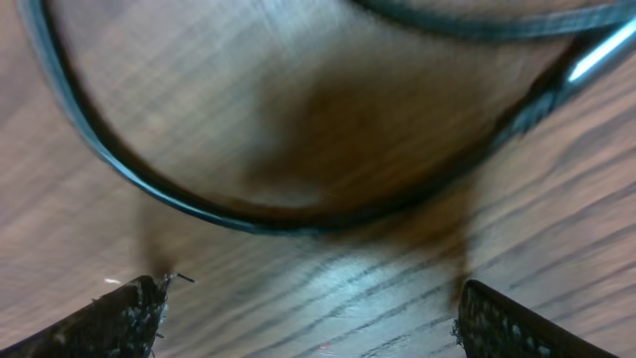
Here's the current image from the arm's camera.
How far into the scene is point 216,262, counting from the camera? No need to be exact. 10 centimetres
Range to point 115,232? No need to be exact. 10 centimetres
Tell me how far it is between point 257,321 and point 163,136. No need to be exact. 7 centimetres
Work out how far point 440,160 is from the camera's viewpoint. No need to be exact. 9 centimetres
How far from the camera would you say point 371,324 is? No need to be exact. 11 centimetres
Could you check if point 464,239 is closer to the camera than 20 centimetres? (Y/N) Y
